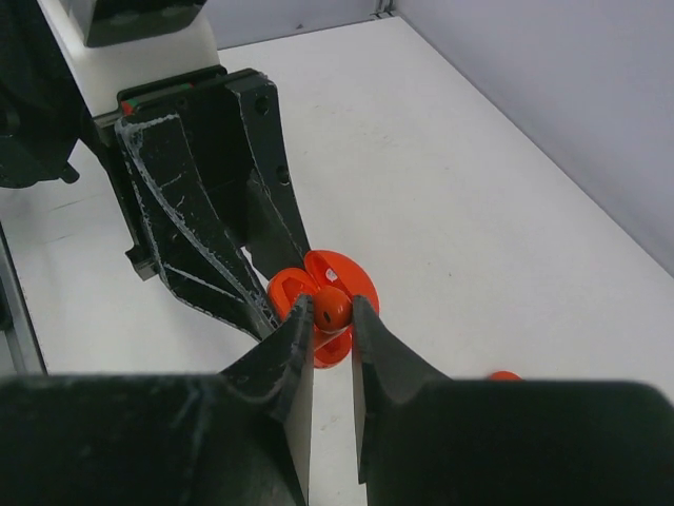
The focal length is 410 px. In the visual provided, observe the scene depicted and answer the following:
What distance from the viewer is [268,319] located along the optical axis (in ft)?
0.60

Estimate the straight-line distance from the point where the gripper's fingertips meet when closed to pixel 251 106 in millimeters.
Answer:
93

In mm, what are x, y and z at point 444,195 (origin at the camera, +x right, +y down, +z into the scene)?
(144, -82, 557)

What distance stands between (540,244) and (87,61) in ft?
1.76

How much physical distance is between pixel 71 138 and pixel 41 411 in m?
0.28

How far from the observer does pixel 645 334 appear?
49.5 centimetres

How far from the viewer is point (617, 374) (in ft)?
1.51

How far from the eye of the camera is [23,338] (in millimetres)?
376

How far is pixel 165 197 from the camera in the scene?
0.16 metres

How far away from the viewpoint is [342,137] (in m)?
0.58

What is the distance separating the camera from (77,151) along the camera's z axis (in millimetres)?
490

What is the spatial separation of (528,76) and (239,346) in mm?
585

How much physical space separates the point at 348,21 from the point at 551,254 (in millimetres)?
612

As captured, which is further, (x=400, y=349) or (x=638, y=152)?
(x=638, y=152)

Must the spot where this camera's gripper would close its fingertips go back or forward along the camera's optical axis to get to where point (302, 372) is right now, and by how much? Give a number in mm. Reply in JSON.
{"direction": "back", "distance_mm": 66}

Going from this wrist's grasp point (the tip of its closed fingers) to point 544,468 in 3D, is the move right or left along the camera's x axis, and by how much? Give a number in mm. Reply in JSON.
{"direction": "right", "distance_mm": 17}

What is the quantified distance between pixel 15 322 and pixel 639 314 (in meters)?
0.69

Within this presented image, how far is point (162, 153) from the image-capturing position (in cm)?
15.6

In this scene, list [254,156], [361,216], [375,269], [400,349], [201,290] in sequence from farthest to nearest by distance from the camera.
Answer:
[361,216], [375,269], [201,290], [254,156], [400,349]

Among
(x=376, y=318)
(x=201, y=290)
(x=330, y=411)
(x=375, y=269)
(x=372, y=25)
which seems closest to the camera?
(x=376, y=318)

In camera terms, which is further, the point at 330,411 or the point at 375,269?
the point at 375,269

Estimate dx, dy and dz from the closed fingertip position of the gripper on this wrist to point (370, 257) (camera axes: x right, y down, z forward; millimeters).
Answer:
(39, -15, 334)

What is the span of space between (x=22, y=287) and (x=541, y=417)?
489mm

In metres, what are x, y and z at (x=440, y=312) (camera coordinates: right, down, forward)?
(0.115, 0.064, 0.462)

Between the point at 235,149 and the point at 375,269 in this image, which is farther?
the point at 375,269

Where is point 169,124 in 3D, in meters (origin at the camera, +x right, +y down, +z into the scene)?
(-0.064, -0.049, 0.154)

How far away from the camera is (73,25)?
14.2cm
